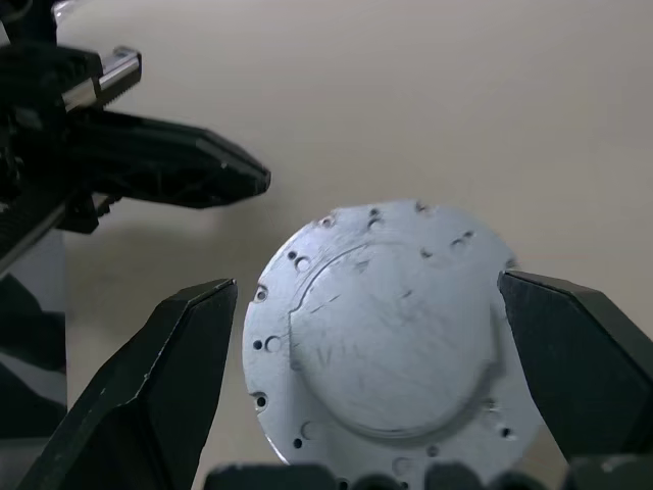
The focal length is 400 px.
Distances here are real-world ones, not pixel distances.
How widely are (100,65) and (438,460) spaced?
171 mm

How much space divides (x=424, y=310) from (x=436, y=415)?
0.086ft

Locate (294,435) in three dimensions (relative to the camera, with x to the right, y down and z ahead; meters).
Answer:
(-0.007, 0.048, 0.099)

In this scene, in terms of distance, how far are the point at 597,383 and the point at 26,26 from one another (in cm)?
19.9

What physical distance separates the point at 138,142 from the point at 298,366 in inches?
3.89

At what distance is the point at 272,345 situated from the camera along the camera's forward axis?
11.7cm

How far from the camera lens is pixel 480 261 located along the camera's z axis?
107 millimetres

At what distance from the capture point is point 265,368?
0.116 m

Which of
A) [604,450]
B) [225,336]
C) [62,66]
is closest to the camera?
[604,450]

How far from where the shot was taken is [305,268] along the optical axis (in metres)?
0.117

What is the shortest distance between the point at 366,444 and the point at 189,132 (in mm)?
119

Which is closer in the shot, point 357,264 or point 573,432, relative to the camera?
point 573,432

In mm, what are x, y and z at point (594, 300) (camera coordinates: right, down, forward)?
(51, 11, 74)

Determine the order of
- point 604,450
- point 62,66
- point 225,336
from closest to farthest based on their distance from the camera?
point 604,450, point 225,336, point 62,66

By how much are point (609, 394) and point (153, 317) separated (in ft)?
0.257

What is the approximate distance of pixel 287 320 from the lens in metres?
0.118

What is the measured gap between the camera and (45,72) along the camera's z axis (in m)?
0.130

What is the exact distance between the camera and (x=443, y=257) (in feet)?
0.358

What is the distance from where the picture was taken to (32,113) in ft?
0.440

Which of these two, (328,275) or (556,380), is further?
(328,275)

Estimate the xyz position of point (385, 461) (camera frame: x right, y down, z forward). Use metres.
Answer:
(0.015, 0.053, 0.097)

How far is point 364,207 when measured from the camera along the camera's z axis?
0.123 meters

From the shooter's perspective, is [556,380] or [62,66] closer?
[556,380]
